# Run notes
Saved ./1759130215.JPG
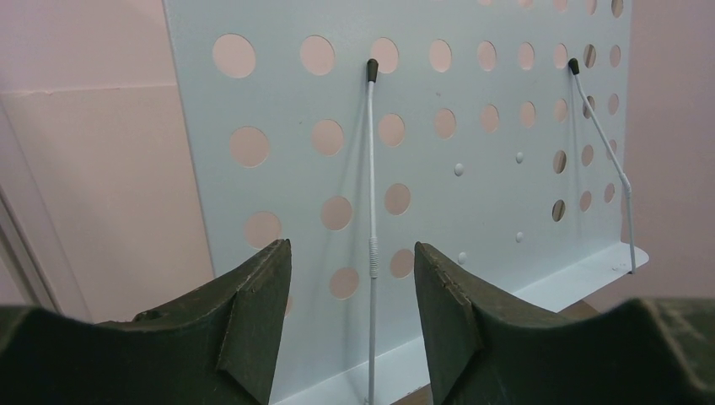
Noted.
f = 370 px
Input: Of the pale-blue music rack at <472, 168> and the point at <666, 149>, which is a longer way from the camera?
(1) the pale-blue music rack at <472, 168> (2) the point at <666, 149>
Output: 2
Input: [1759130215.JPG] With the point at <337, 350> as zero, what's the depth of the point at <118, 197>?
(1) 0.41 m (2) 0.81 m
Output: 1
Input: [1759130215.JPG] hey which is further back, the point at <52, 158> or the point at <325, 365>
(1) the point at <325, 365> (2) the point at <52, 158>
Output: 2
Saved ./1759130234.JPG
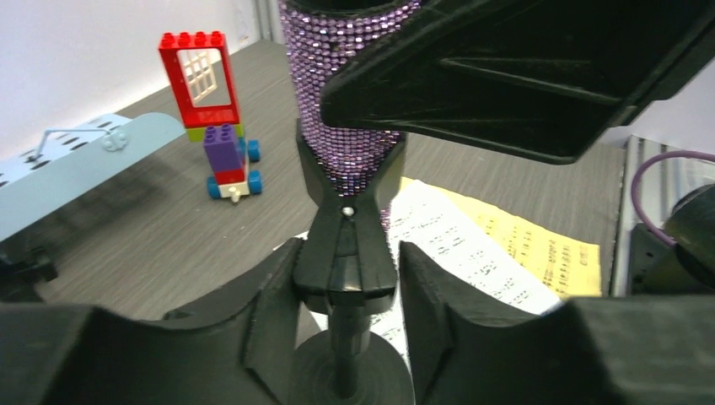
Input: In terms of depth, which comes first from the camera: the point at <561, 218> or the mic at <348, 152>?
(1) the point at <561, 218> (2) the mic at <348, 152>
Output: 2
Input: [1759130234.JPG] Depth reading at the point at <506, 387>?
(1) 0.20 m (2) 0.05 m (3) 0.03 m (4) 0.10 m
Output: 2
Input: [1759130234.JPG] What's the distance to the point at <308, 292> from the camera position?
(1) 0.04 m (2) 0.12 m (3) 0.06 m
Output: 2
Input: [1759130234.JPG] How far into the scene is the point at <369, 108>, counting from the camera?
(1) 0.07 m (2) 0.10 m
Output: 2
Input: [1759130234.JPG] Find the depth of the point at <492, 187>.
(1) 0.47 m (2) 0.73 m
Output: 1
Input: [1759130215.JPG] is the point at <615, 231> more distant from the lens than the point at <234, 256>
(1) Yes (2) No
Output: 1
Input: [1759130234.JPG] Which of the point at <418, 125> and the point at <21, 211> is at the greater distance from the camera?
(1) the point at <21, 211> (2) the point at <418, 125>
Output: 1
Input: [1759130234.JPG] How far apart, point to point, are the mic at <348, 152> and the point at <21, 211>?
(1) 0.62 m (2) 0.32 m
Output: 2
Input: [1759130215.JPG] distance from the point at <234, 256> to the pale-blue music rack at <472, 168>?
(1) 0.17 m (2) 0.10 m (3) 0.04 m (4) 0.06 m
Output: 1
